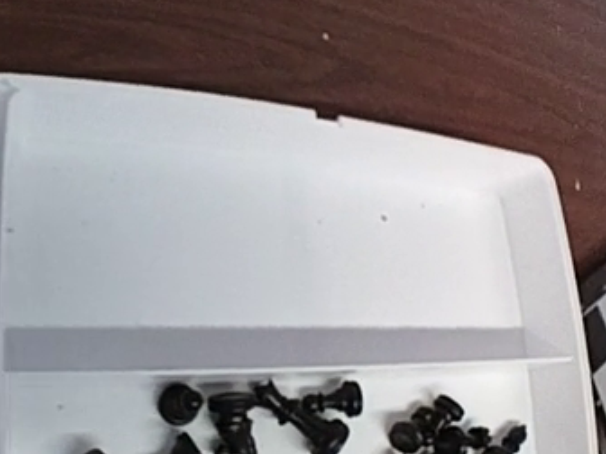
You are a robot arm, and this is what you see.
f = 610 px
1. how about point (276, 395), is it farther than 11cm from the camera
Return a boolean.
true
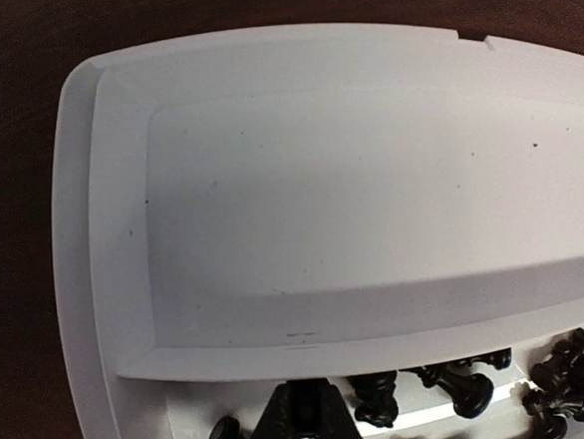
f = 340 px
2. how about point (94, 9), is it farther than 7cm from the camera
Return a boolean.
true
